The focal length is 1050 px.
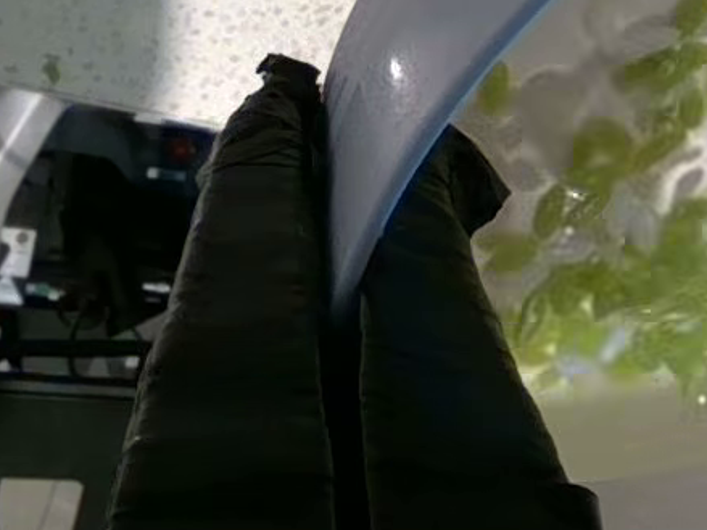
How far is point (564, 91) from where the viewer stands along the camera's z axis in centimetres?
17.4

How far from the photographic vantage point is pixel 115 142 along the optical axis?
1.133 meters

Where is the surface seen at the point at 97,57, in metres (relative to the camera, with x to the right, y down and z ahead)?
(-0.092, -0.075, 0.362)

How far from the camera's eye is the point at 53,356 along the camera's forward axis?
0.447m

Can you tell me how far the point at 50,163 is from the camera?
113.4 cm

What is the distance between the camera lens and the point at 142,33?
1.192ft

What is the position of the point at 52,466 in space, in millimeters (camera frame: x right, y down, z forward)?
(-125, 83, 426)

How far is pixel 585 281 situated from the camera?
19.0 centimetres

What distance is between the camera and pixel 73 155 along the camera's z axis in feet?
3.725

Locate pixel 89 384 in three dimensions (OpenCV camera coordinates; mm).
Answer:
(-110, 49, 424)

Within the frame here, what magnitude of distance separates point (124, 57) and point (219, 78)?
0.122 ft

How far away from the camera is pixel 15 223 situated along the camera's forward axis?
1.160 m

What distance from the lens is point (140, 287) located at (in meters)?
1.272
